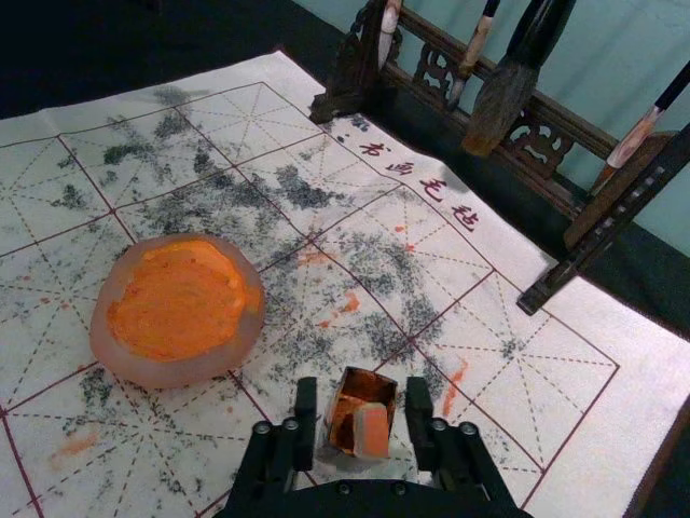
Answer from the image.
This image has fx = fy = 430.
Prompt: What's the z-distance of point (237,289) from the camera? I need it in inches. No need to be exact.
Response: 10 inches

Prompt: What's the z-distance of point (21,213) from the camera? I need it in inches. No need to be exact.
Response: 11 inches

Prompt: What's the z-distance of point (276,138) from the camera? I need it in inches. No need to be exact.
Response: 15 inches

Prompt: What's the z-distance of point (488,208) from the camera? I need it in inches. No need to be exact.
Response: 14 inches

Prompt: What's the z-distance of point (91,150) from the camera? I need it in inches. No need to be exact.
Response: 13 inches

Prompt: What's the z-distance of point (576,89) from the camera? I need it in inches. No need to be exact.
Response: 15 inches

